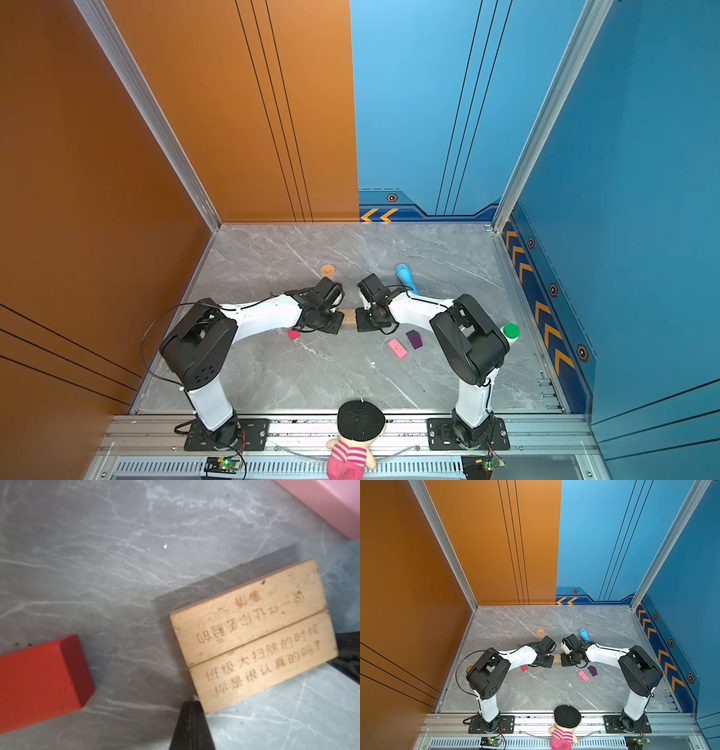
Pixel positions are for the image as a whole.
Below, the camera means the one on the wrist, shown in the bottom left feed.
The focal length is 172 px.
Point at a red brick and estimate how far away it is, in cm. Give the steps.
Position in the image: (16, 689)
Opposite edges: (4, 654), (26, 725)
Size in the image = sqrt((26 - 4)^2 + (725 - 654)^2) = 74 px
Actual size: about 3.0 cm
Distance from the camera = focal length * actual size / size in the image = 172 * 3.0 / 74 = 7.0 cm
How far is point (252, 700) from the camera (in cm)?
10.3
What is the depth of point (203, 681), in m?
0.082
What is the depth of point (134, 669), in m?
0.092
